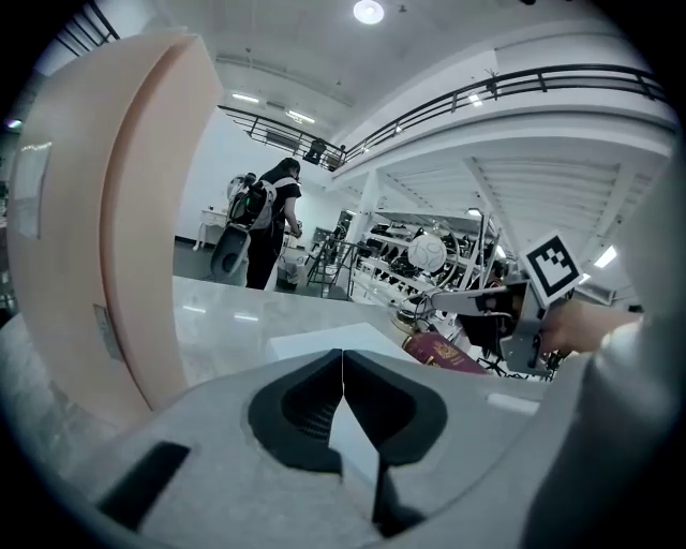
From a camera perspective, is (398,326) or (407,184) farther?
(407,184)

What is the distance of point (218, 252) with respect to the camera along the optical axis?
1.14 m

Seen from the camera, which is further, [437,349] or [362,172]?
[362,172]

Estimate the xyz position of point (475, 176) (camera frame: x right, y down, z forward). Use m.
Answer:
(2.048, -1.449, 1.876)

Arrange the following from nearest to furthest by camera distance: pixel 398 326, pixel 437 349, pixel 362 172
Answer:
pixel 437 349 → pixel 398 326 → pixel 362 172

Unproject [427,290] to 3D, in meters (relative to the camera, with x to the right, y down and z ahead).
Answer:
(0.944, 0.229, 1.689)

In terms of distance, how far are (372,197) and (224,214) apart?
8.968 feet

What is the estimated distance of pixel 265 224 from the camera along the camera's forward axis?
113.5cm

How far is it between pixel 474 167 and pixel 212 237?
4.76 m

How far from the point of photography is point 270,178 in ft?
4.04

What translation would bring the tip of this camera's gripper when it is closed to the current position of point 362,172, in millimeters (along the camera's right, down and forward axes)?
(421, -2179, 3079)

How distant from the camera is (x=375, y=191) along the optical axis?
2.88 m

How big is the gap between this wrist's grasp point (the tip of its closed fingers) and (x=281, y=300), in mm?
415

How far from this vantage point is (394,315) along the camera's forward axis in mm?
596

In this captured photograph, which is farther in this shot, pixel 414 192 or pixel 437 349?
pixel 414 192

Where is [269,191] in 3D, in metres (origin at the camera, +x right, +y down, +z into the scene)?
(-0.557, -0.595, 1.095)

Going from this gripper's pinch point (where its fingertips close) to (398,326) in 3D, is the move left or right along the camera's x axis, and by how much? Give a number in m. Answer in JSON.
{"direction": "right", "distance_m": 0.194}

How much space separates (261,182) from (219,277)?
0.84m

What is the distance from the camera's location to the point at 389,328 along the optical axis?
1.780ft

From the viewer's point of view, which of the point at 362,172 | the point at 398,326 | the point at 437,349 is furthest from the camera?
the point at 362,172

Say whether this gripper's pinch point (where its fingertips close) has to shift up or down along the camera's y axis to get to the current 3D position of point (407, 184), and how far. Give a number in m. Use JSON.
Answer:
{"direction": "up", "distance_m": 2.118}

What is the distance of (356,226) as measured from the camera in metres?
2.91

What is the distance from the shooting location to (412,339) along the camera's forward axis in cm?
39.7

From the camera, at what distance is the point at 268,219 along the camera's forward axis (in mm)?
1130

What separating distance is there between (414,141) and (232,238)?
272.4 cm

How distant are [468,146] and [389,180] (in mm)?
2282

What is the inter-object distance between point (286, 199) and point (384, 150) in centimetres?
235.1
